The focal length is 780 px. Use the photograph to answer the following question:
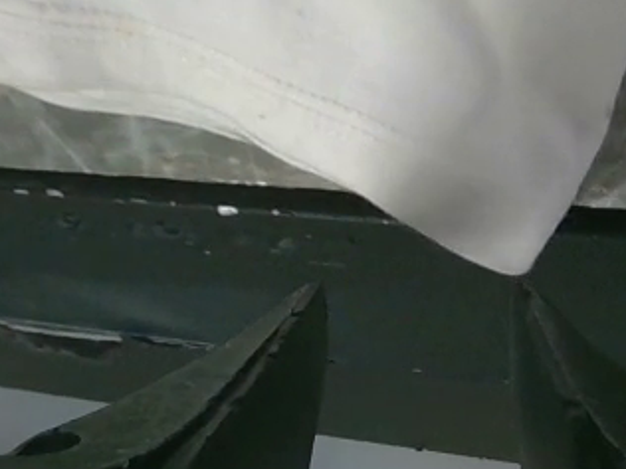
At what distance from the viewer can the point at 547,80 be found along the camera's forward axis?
5.38 inches

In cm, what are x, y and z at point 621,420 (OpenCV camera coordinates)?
(3.3, 2.0, 8.0)

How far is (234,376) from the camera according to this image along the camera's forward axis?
0.335 feet

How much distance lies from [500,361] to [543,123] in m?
0.089

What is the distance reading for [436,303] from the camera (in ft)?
0.660

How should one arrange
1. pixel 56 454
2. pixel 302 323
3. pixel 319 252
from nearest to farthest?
pixel 56 454, pixel 302 323, pixel 319 252

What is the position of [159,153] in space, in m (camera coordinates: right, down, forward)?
(-0.036, -0.020, 0.195)

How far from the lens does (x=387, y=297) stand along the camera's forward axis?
8.12 inches

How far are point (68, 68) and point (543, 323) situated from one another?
115 millimetres

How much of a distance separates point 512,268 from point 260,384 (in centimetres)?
7.5

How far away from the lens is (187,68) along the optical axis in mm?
167

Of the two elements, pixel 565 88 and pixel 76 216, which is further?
pixel 76 216

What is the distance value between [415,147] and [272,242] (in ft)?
0.206

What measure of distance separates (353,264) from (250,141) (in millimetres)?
44

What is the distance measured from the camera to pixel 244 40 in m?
0.157

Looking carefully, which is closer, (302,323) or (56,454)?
(56,454)

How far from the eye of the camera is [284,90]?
0.160 m

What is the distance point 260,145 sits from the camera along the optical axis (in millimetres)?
175

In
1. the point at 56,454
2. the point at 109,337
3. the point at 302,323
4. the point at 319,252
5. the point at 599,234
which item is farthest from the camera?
the point at 109,337

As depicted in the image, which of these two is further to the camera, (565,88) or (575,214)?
(575,214)

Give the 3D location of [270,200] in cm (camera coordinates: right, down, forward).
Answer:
(-1.0, -0.8, 19.5)

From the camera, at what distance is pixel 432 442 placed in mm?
261

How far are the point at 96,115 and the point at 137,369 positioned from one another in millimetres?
117
